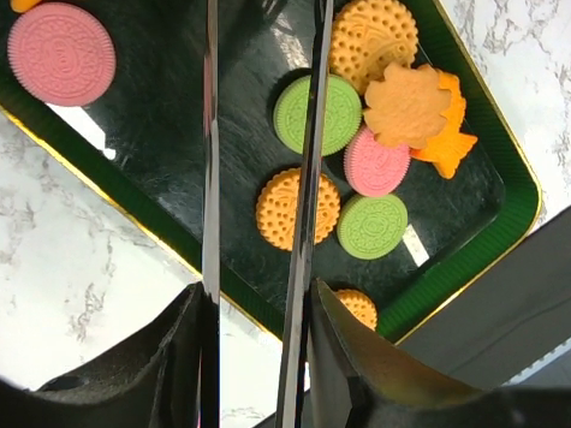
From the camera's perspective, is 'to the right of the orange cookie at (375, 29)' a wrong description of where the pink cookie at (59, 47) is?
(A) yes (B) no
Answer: (A)
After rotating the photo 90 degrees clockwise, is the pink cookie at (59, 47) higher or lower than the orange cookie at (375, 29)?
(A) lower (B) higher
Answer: (B)
